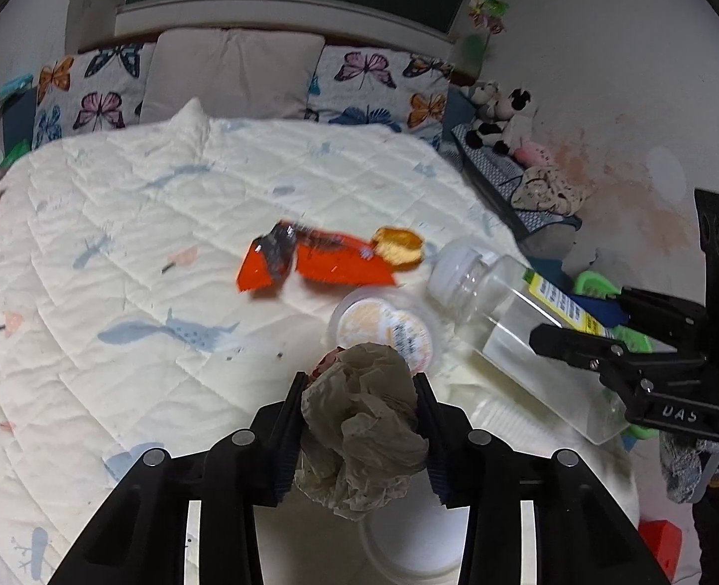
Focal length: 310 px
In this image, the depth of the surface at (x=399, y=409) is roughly 9.3cm.
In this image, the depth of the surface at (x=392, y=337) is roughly 18.1cm.
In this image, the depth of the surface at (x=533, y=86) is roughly 100.6cm.
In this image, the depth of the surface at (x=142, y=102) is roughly 68.1cm.
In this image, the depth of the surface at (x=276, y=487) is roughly 6.5cm.
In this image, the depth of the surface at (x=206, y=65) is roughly 68.6cm.
